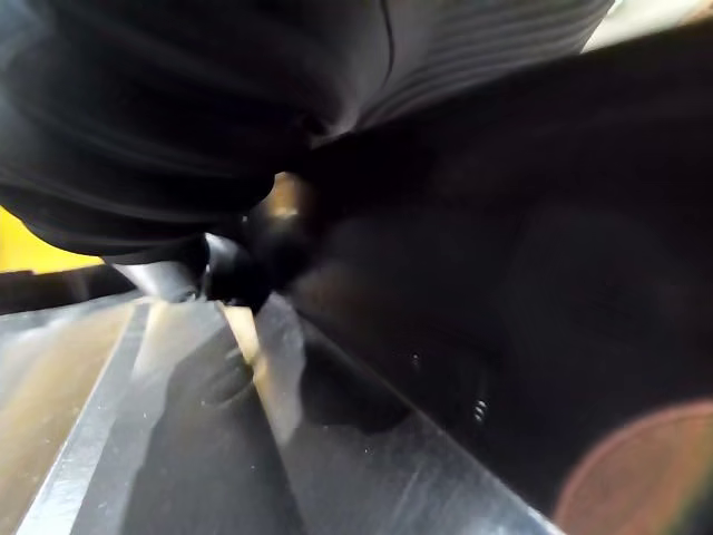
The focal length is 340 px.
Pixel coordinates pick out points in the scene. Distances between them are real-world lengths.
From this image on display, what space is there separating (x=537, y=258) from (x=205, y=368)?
0.344 feet

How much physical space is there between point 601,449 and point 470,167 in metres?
0.055

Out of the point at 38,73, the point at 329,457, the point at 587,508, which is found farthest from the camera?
the point at 329,457

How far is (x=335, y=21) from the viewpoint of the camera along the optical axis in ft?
0.130

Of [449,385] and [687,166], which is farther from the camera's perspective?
[449,385]

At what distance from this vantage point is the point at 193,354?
0.397 feet

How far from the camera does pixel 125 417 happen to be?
106mm

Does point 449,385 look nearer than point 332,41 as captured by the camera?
No

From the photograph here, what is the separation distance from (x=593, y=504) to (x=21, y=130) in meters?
0.099

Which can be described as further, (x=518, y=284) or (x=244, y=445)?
(x=244, y=445)

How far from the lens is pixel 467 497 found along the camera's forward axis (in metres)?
0.066

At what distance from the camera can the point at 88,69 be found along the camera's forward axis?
3.7cm

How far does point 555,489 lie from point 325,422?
0.050 meters

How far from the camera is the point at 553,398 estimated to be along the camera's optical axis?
0.060 meters

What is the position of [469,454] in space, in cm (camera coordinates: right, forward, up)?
(2.6, 7.2, -3.7)

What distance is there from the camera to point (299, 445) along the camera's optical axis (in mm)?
83

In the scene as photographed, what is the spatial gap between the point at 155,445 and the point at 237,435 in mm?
28

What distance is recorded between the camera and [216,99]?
43mm

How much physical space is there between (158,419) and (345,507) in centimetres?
6.6

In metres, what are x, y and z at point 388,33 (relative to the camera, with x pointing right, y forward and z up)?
(0.005, 0.045, 0.034)

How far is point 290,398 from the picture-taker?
94mm

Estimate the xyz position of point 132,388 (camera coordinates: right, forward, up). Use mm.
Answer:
(-75, 115, -37)

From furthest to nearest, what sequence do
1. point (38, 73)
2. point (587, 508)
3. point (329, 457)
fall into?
point (329, 457), point (587, 508), point (38, 73)
